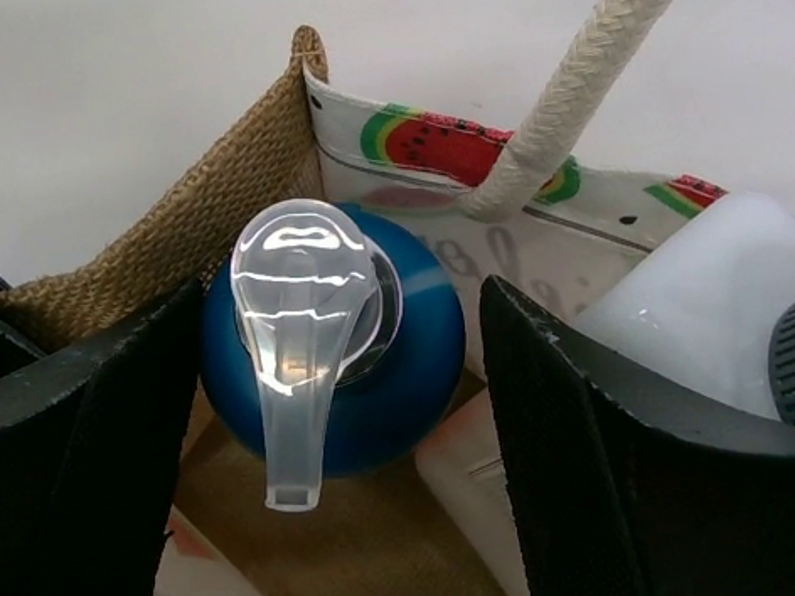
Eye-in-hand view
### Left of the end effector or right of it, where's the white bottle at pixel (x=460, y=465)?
right

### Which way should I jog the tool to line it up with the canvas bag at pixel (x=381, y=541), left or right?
right

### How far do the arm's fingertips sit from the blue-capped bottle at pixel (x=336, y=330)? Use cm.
4.5 centimeters

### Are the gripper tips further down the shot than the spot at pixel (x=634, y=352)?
no

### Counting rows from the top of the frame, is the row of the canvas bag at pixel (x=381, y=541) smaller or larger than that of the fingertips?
larger

